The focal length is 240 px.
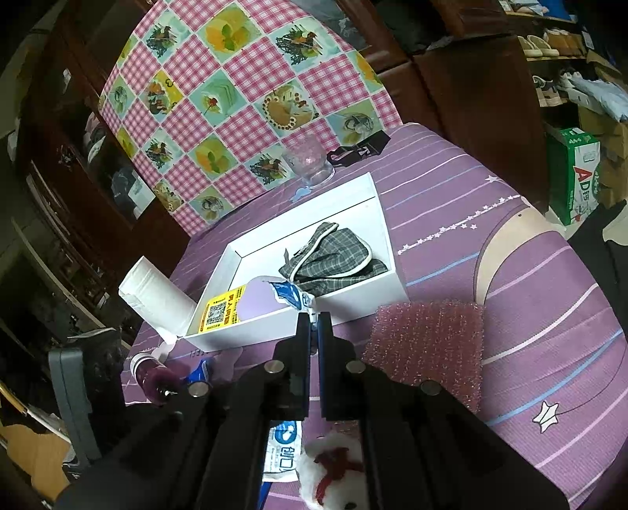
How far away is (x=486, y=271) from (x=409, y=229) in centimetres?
10.2

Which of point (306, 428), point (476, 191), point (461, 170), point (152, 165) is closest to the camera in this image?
point (306, 428)

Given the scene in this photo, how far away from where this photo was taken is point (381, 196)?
31.7cm

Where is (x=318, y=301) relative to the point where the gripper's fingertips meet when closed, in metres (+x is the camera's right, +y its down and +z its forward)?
(0.004, -0.004, 0.056)

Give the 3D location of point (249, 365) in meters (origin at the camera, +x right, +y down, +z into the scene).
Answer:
(-0.064, 0.112, 0.230)

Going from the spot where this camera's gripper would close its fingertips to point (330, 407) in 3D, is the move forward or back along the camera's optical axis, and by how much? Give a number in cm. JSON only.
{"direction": "back", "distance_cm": 6.6}

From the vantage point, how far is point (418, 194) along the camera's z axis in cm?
27.4

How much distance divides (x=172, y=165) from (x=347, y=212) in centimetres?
57.4

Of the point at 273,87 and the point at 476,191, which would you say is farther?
the point at 273,87

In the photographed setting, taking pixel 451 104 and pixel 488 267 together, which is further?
pixel 451 104

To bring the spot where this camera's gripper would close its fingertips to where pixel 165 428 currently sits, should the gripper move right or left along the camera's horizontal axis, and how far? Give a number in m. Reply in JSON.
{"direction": "left", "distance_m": 0.041}

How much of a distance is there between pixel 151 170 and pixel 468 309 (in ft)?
2.723

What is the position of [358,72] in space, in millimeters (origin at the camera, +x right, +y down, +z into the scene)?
(107, -418, 415)

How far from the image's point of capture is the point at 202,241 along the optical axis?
727 mm

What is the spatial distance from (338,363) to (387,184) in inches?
12.29

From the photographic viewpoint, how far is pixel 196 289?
0.475 meters

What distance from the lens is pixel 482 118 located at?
1.432 feet

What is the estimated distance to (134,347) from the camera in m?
0.480

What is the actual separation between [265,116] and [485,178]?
483 mm

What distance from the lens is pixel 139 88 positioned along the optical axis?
0.399 m

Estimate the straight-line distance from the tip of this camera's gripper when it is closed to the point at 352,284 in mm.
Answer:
66

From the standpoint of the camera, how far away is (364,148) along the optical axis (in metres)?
0.437

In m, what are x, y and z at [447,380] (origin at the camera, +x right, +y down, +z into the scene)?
(0.074, 0.066, 0.103)

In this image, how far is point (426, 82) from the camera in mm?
412

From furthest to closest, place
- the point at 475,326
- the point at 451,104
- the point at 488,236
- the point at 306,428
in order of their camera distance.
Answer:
the point at 451,104, the point at 488,236, the point at 306,428, the point at 475,326

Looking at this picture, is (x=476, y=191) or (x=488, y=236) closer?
(x=488, y=236)

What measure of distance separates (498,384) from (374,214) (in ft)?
0.794
